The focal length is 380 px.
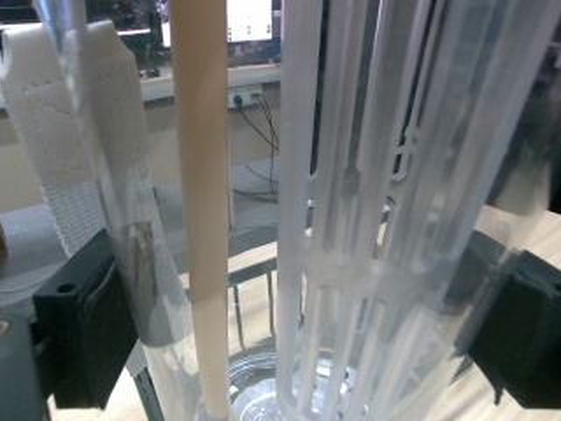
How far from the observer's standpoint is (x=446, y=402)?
0.277 meters

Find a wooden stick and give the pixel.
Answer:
(202, 176)

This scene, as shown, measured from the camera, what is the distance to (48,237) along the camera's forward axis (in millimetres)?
1716

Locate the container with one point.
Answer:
(344, 202)

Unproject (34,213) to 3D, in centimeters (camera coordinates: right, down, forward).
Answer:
(-131.0, 1.4, 194.2)

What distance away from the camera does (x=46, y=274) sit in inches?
57.93

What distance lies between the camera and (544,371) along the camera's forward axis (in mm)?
72

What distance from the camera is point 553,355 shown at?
7.1 cm

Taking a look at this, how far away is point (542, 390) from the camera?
7.3 centimetres

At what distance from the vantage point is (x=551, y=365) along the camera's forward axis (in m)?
0.071

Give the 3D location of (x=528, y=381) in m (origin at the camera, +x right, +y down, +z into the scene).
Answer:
(0.046, 0.032, 0.073)

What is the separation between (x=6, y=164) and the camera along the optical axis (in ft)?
4.027

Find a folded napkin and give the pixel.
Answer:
[58,132]
